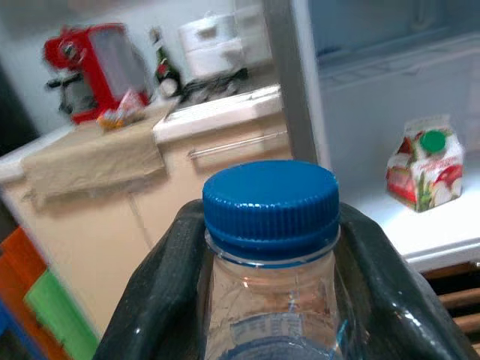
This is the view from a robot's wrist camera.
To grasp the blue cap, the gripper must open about 3 centimeters.
